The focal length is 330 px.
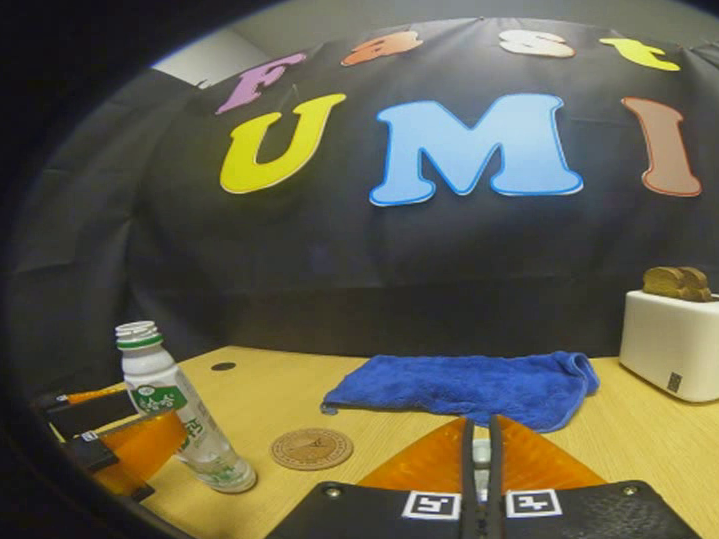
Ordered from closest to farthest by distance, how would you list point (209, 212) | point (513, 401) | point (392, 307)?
1. point (513, 401)
2. point (392, 307)
3. point (209, 212)

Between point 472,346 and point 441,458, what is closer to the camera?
point 441,458

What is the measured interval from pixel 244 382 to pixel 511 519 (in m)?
0.603

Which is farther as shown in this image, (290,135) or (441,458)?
(290,135)

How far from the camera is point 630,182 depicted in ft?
1.381

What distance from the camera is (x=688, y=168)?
1.198ft

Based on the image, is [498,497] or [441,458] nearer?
[498,497]

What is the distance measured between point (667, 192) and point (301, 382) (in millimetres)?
777

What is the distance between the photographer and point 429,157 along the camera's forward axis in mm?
578

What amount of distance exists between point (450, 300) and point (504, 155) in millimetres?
318

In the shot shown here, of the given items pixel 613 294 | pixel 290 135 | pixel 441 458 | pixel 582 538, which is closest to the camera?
pixel 582 538

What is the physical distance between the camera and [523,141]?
1.628 ft

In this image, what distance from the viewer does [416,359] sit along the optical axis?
0.548m

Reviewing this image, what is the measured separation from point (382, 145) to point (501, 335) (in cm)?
48.2

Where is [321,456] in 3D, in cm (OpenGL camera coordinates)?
(-5.2, -21.0, -28.7)

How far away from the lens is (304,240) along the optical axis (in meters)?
0.717

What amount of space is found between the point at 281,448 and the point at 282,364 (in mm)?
380

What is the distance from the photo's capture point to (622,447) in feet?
0.633

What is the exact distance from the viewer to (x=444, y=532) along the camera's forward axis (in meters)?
0.047

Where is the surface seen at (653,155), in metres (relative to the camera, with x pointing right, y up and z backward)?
(0.501, 0.283, -0.396)

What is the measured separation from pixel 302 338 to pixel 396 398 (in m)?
0.392

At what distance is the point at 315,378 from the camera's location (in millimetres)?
565

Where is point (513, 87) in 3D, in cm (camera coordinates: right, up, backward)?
(25.8, 42.8, -51.1)
